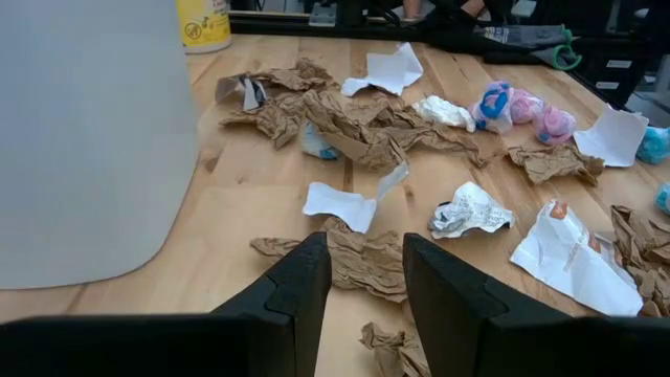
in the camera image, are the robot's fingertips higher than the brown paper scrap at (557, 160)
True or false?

false

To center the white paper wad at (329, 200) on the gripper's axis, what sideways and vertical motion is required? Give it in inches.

left 0.7; down 1.8

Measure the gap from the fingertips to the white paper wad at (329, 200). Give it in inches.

6.6

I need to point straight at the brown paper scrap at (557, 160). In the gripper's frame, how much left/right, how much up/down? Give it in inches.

right 8.1; down 1.2

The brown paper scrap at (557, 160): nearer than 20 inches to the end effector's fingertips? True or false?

true

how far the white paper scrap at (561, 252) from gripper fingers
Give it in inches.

8.0

